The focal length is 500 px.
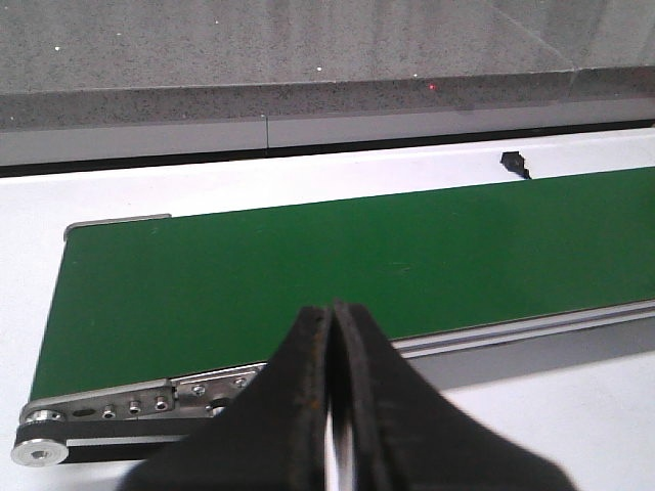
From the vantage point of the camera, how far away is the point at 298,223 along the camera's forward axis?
0.409 metres

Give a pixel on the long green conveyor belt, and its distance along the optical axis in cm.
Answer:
[337, 261], 37.8 cm

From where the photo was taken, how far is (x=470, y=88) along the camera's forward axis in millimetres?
603

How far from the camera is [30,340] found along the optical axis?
1.285ft

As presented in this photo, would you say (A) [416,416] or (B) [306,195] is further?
(B) [306,195]

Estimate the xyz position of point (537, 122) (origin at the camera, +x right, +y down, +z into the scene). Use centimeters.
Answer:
(28.0, -13.5, 67.6)

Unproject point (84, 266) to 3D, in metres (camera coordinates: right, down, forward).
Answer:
(-0.174, 0.031, 0.361)

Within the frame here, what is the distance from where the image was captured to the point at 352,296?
353 millimetres

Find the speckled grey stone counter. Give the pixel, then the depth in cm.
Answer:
(307, 50), 60.8 cm

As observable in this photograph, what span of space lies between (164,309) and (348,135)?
1.169 ft

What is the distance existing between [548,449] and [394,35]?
509 mm

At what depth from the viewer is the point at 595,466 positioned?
333mm

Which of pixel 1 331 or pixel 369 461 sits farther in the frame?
pixel 1 331

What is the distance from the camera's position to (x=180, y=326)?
32.6cm

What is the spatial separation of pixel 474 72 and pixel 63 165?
1.573ft

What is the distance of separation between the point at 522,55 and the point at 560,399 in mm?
418

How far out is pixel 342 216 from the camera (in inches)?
16.44

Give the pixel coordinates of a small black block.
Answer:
[512,162]

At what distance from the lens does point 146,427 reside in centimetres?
28.8

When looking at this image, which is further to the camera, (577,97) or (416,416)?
(577,97)
